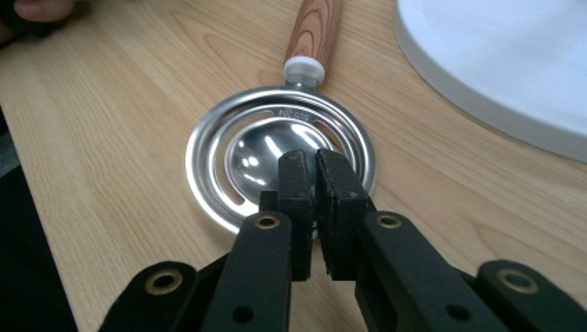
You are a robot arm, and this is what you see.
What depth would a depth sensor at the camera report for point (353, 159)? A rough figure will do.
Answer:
about 11 centimetres
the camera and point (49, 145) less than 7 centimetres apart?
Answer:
no
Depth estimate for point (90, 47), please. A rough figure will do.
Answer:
about 21 centimetres
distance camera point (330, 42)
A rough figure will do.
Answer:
about 15 centimetres
